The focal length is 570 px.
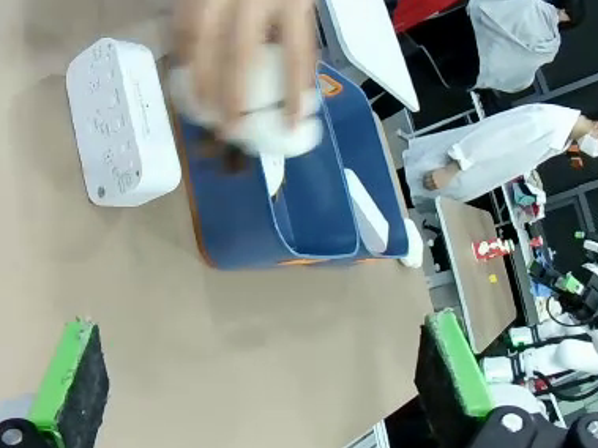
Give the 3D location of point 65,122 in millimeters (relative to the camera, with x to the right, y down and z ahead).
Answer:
(-198, -85, 453)

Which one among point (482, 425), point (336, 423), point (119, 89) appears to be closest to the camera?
point (482, 425)

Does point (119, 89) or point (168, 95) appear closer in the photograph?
point (119, 89)

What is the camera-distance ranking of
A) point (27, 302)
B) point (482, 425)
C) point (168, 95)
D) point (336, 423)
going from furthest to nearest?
point (336, 423) > point (168, 95) > point (27, 302) > point (482, 425)

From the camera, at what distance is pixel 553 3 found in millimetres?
3016

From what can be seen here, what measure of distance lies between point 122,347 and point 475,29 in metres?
3.112

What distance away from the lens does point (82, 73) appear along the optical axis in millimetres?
451

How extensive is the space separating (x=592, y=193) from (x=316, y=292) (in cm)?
429.0

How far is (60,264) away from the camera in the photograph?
413 mm

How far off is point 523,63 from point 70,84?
10.372 feet

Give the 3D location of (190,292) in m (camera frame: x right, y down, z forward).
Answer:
(-0.103, 0.066, 0.537)

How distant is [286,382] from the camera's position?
63.8 centimetres

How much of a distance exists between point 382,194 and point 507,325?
6.639ft

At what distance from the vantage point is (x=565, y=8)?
2.909m

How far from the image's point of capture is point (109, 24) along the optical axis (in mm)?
537

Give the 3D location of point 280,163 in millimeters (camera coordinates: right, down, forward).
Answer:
(-22, -70, 660)

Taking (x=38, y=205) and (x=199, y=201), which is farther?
(x=199, y=201)

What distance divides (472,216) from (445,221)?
0.487 meters

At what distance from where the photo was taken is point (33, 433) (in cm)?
9.5

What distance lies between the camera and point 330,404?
27.90 inches

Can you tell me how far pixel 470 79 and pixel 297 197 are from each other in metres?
2.969

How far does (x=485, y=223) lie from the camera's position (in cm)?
273.2

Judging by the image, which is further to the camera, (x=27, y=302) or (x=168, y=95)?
(x=168, y=95)
